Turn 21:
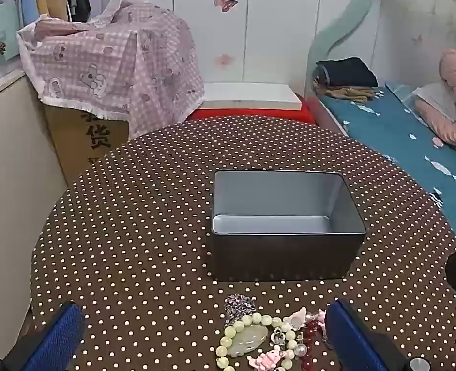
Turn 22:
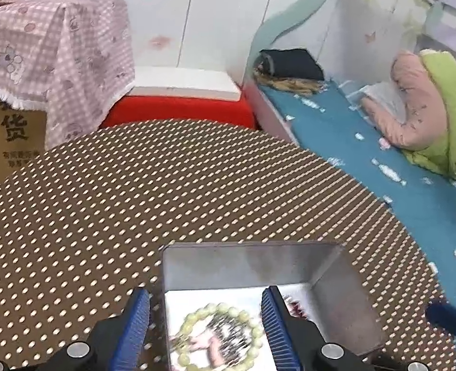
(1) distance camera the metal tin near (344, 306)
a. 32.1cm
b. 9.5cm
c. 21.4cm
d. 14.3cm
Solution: c
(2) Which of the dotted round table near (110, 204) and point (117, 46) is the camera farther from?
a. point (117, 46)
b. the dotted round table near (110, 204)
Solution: a
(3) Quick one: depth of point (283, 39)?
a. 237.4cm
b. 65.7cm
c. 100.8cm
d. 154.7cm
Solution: d
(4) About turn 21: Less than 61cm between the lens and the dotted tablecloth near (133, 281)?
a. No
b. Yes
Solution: b
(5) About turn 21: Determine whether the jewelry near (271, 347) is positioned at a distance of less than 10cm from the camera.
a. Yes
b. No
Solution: b
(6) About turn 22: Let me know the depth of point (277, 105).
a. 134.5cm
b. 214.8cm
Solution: a
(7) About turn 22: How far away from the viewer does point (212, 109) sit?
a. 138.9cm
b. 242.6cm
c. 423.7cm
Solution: a
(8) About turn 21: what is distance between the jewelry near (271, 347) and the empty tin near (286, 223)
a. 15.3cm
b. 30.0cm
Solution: a
